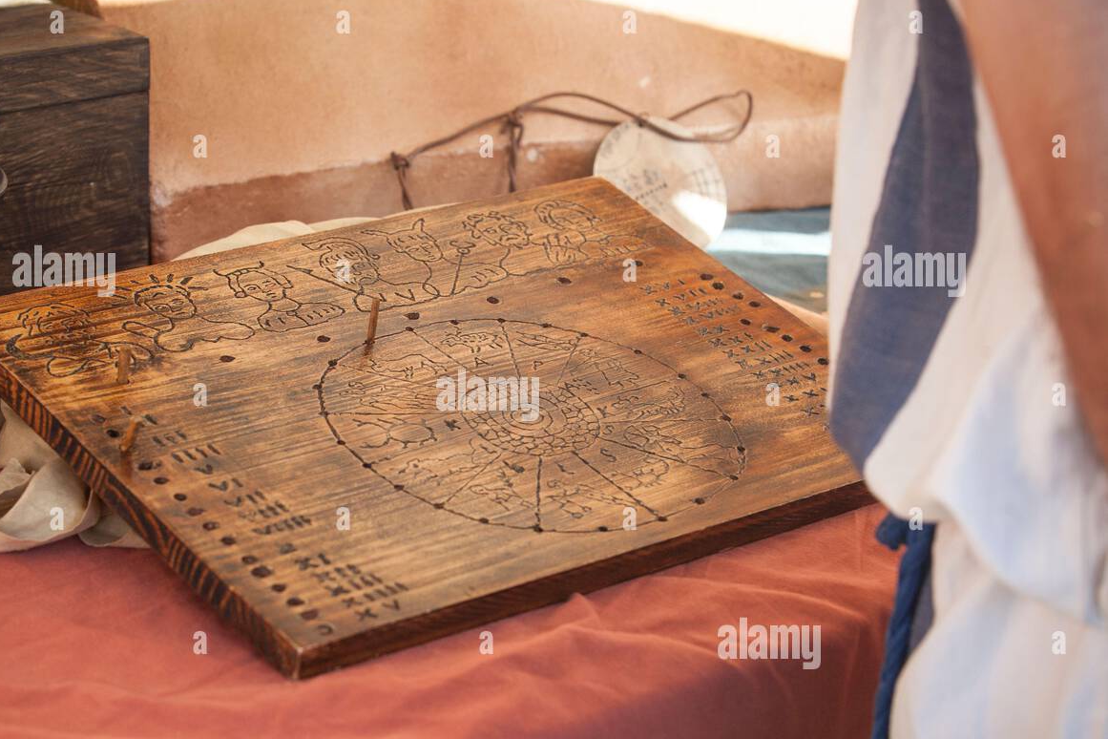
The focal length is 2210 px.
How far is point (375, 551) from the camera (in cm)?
90.2
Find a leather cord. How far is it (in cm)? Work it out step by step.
Pixel: (541, 105)
Opposite edges: (389, 155), (752, 105)
Size in the image = sqrt((752 - 389)^2 + (155 - 105)^2) = 366 px
Real size: about 26.9 cm
Depth = focal length * real size / size in the image = 2210 * 26.9 / 366 = 162.4 cm
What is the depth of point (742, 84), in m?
1.731
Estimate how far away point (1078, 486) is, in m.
0.713
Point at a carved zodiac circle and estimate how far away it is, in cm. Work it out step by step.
Pixel: (529, 426)
Opposite edges: (317, 389), (744, 459)
Size in the image = sqrt((744 - 317)^2 + (459 - 389)^2) = 433 px
Real size: about 19.6 cm
Depth = focal length * real size / size in the image = 2210 * 19.6 / 433 = 100.0 cm
